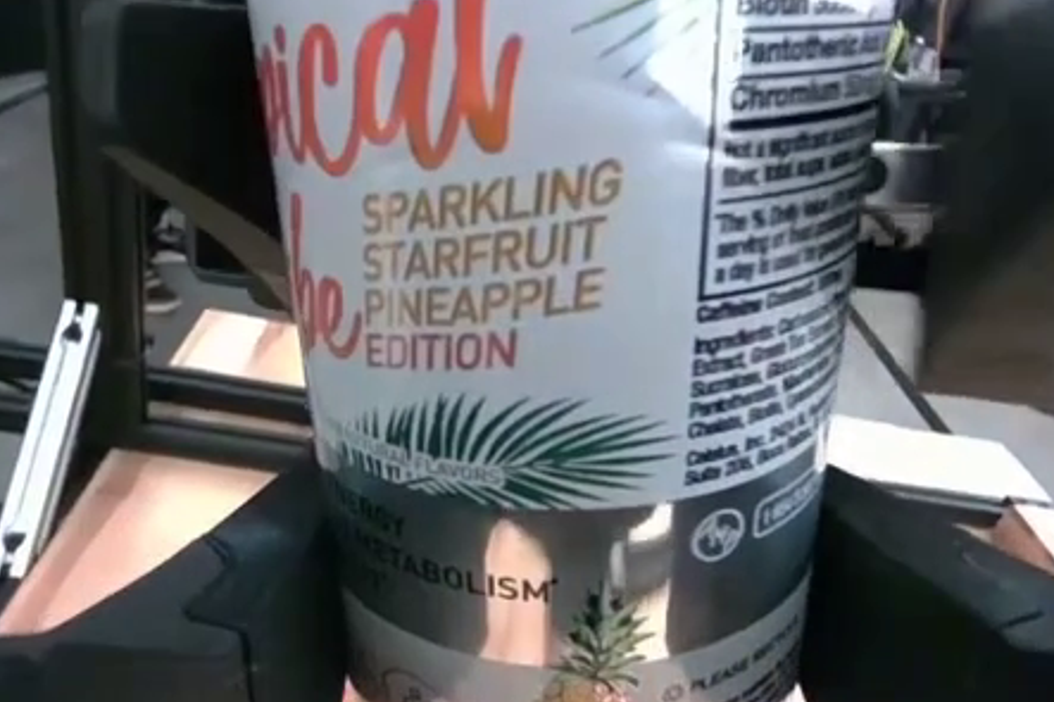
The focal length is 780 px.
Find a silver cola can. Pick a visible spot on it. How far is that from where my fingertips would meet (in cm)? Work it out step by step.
Where the fingertips would meet: at (583, 481), depth ≈ 10.9 cm
Silver cola can: at (569, 98), depth ≈ 5.7 cm
Forward = object depth − fingertip depth = 5.7 − 10.9 = -5.2 cm
Right of the fingertips ≈ -0.6 cm
Down from the fingertips ≈ -3.7 cm
Distance = √(forward² + right² + down²) = √((-5.2)² + (-0.6)² + (-3.7)²) = 6.4 cm
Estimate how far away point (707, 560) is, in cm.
7.0
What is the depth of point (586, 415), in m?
0.064
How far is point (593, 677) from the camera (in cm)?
7.2
